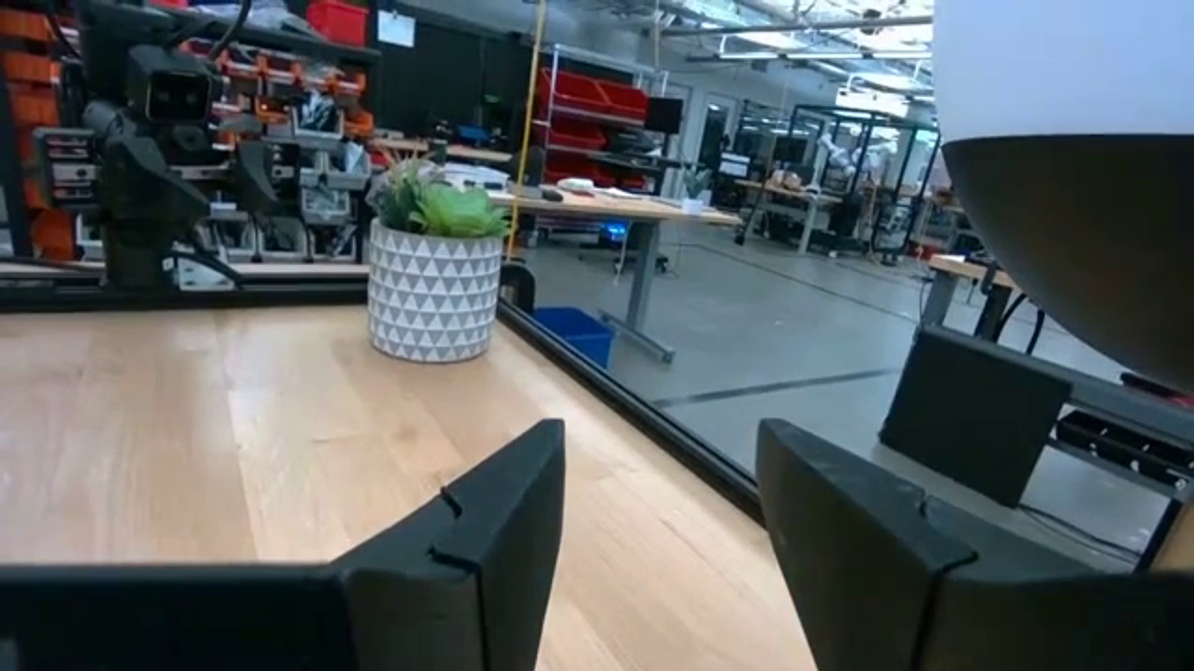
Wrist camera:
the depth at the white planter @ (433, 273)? 562 millimetres
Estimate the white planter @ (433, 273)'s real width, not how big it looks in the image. 121 millimetres
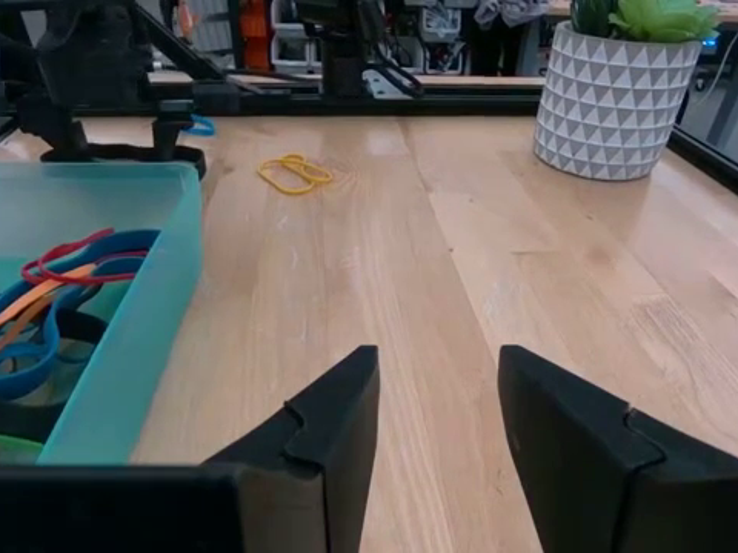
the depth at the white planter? 432 millimetres
